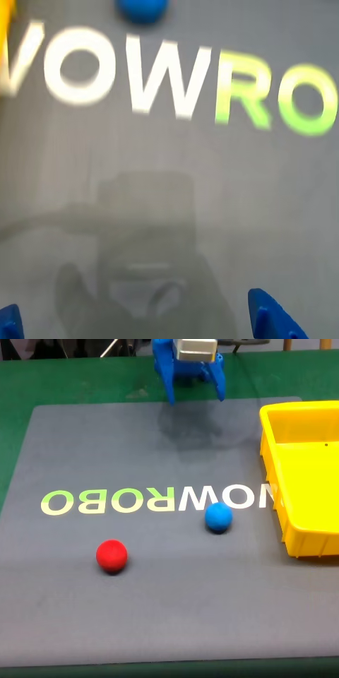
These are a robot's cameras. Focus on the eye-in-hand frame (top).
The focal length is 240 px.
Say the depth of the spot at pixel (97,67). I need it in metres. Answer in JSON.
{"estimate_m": 0.23}
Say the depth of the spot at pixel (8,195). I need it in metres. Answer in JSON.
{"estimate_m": 0.20}
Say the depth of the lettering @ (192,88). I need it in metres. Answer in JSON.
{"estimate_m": 0.23}
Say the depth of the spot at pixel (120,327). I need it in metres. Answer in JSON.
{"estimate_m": 0.18}
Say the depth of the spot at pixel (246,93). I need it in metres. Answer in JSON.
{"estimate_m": 0.24}
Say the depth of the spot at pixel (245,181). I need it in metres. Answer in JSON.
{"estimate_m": 0.22}
